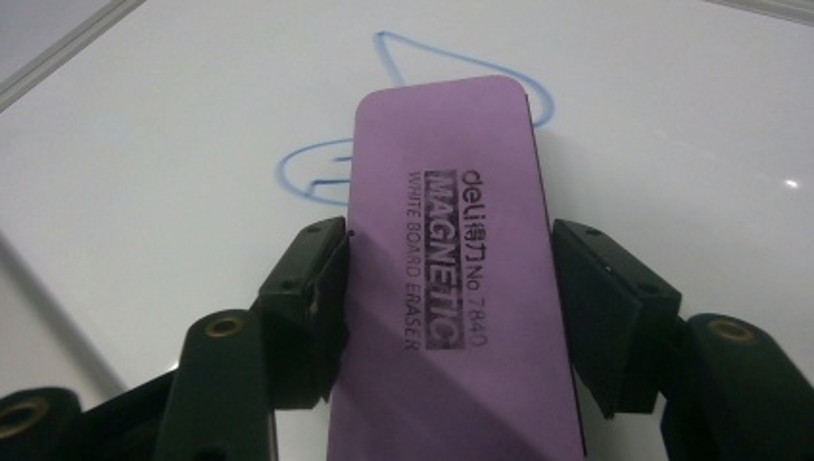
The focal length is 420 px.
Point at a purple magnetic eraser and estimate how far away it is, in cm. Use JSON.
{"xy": [454, 388], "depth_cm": 7.7}
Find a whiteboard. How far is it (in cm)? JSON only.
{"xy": [177, 143], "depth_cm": 17.4}
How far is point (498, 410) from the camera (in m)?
0.07
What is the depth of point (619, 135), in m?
0.14
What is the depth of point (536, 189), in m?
0.09
